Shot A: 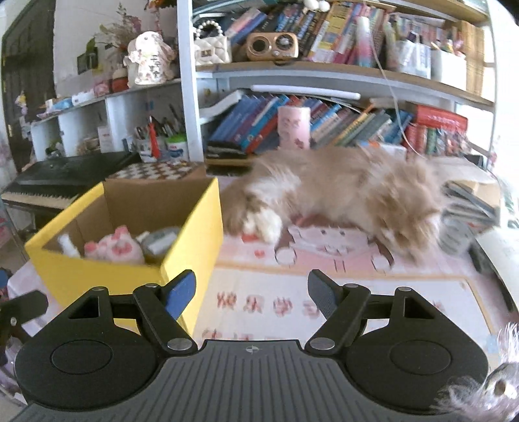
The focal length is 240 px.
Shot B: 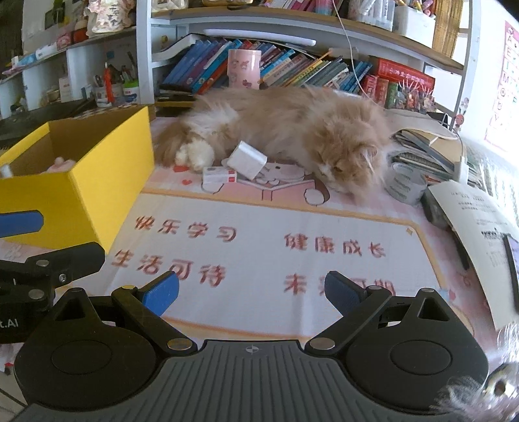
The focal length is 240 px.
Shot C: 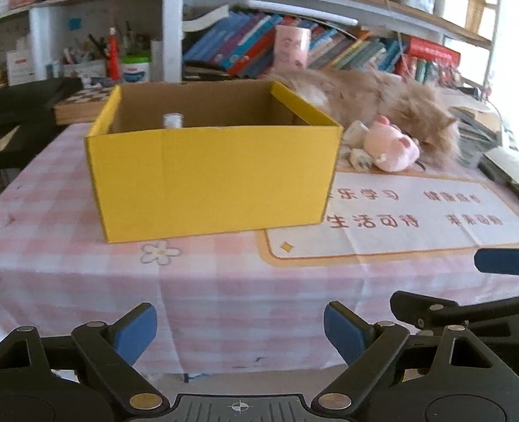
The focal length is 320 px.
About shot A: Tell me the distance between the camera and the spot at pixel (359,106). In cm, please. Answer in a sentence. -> The distance between the camera and the spot at pixel (359,106) comes out to 60.3 centimetres.
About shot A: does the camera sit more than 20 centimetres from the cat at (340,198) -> yes
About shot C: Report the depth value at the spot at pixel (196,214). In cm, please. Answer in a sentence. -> The depth of the spot at pixel (196,214) is 30.9 centimetres.
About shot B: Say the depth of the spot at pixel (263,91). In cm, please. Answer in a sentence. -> The camera sees the spot at pixel (263,91) at a depth of 47.7 centimetres.
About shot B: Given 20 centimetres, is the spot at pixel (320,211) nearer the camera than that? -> no
